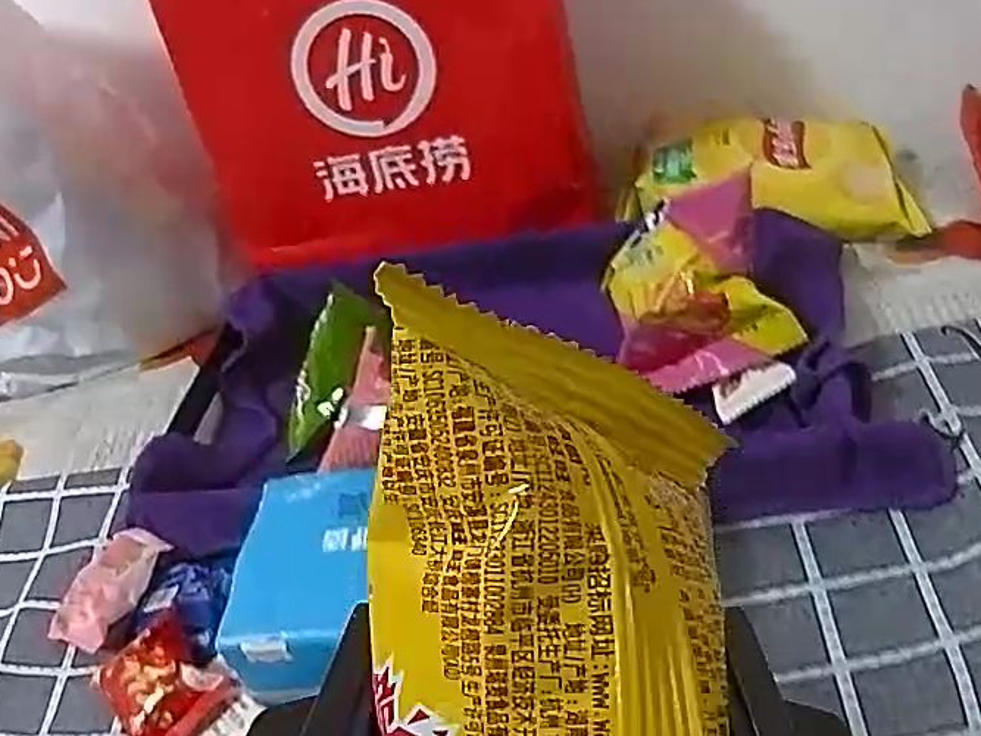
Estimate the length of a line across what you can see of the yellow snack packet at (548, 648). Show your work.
Real size ≈ 3.6 cm
Opposite edges: (372, 646), (724, 650)
Size in pixels = sqrt((724 - 372)^2 + (650 - 646)^2) = 352 px
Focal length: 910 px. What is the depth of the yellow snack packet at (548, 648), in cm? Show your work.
Depth = focal length * real size / size in pixels = 910 * 3.6 / 352 = 9.3 cm
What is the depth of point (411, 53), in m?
0.464
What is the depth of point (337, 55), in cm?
46.7
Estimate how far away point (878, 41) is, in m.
0.564
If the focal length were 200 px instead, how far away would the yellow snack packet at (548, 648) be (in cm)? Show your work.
Depth = focal length * real size / size in pixels = 200 * 3.6 / 352 = 2.0 cm
